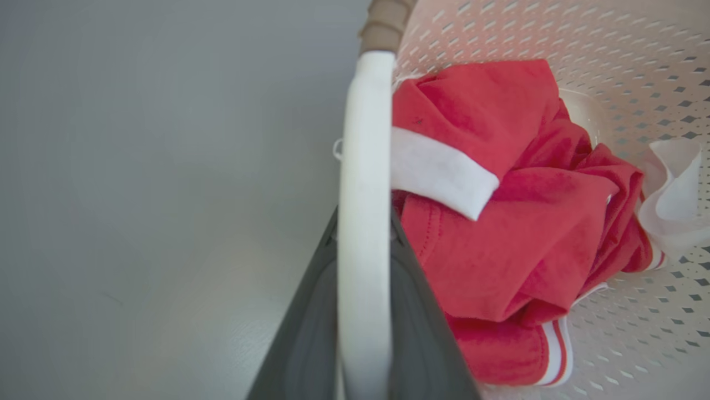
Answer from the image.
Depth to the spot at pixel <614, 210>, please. 0.17 m.
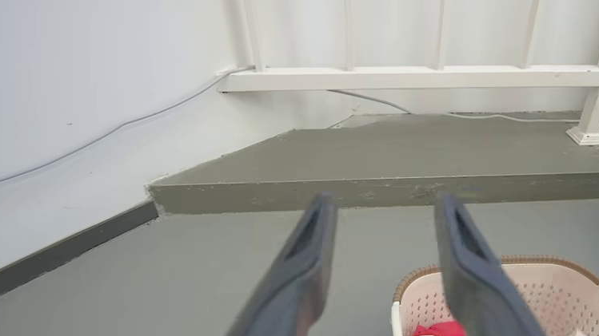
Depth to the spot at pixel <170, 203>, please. 0.90 m.
